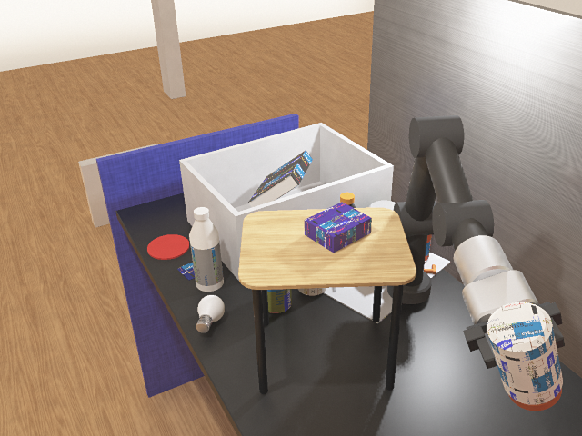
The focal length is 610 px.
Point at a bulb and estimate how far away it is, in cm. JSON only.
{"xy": [209, 312], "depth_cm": 116.1}
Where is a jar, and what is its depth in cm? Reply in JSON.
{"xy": [526, 355], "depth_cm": 66.0}
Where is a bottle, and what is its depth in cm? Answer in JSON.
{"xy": [205, 252], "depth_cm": 122.5}
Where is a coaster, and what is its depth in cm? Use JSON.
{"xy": [168, 247], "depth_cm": 141.5}
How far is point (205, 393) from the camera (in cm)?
202.5
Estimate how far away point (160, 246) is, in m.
1.419
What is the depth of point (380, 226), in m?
1.021
